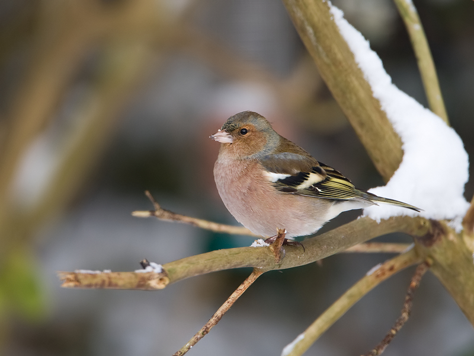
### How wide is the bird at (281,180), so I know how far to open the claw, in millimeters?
~63 mm

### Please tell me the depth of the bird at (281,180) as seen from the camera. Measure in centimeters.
~45.6 cm

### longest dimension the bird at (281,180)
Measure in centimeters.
~14.2 cm

